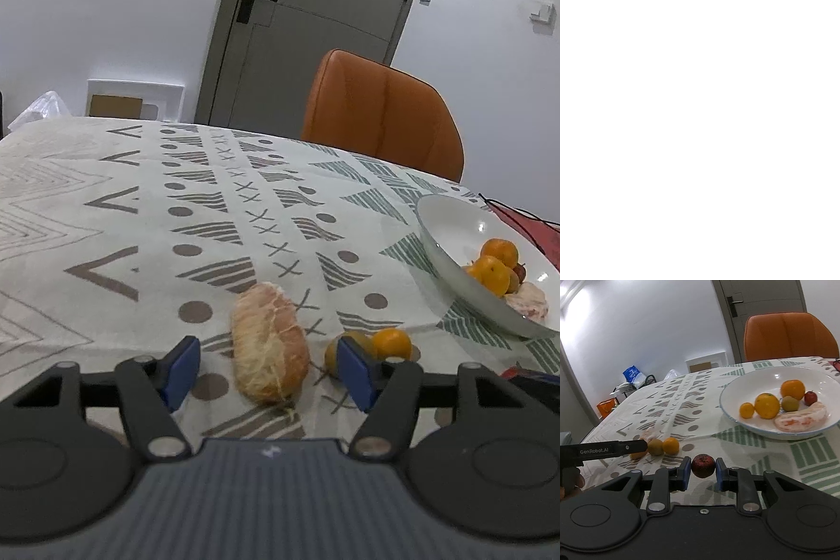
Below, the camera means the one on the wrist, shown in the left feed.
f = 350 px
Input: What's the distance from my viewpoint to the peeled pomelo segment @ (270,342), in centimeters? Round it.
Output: It's about 17 centimeters away.
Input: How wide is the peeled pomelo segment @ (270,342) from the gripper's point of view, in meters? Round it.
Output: It's about 0.04 meters across.
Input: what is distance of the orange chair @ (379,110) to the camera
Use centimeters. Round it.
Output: Looks like 74 centimeters.
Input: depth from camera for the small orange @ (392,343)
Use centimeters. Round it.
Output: 18 centimeters or so.
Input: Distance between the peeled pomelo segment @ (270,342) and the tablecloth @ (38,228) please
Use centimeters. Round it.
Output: Approximately 17 centimeters.
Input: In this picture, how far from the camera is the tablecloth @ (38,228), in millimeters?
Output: Roughly 199 millimeters.
